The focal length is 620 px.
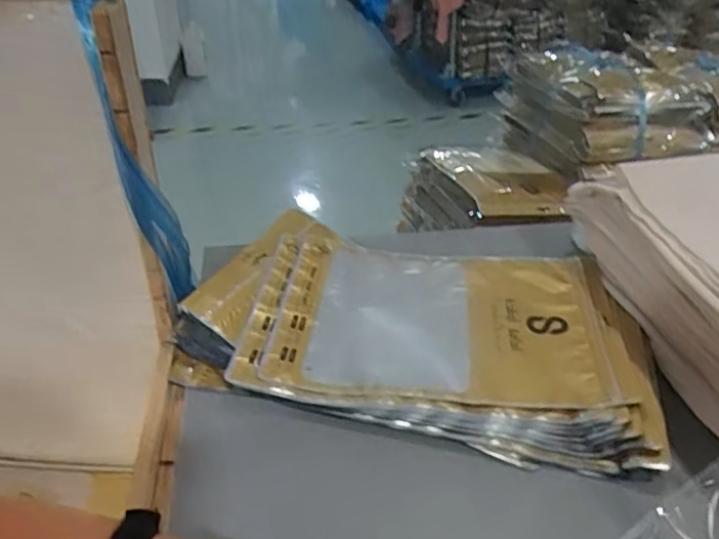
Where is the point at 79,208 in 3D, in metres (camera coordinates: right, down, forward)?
(-0.264, -0.057, 0.584)

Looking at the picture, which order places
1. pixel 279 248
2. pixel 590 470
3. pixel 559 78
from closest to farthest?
pixel 590 470
pixel 279 248
pixel 559 78

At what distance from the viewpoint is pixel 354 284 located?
2.410 ft

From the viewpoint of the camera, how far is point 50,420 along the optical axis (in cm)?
75.7

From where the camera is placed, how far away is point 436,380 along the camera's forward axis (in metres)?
0.70

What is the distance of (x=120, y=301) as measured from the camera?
2.244 feet

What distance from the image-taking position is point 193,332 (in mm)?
656

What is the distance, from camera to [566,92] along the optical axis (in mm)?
1255

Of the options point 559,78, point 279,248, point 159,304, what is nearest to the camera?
point 159,304

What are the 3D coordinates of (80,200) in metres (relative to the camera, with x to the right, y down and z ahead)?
(-0.258, -0.064, 0.574)

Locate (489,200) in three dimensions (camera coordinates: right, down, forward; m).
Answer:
(0.235, -0.126, 1.127)

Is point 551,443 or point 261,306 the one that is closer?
point 551,443

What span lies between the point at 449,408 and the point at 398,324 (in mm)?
140

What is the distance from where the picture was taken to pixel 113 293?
67.7 centimetres

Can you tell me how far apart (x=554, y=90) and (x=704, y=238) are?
793 millimetres

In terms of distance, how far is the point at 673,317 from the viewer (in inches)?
23.34

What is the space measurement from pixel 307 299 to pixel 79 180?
0.28 m

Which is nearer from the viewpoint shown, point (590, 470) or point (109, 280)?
point (590, 470)

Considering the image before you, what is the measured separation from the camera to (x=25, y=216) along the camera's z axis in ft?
1.99

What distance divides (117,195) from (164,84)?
2.28 m

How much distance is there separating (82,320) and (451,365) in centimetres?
42.0

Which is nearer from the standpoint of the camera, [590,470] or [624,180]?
[590,470]

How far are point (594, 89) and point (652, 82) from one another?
0.377 feet
